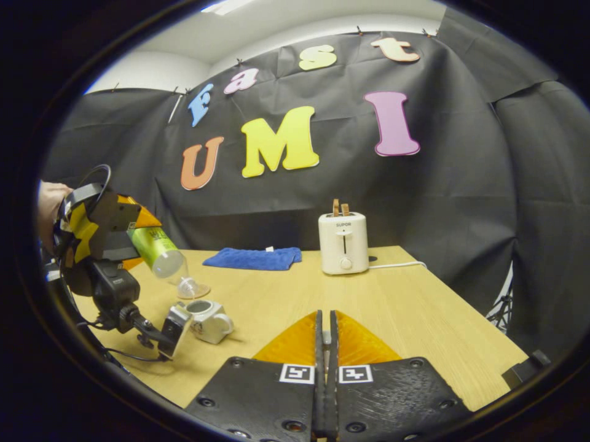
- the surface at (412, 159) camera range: 0.614 metres
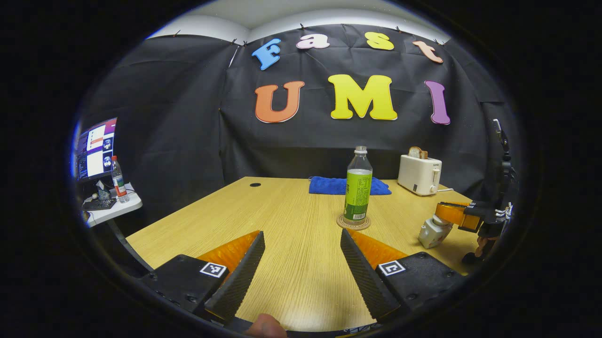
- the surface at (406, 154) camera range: 0.606 metres
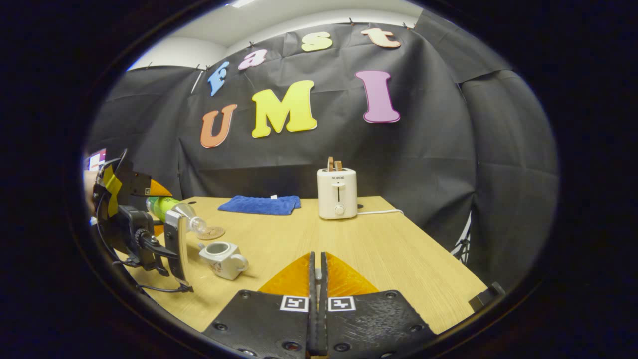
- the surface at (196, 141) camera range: 0.963 metres
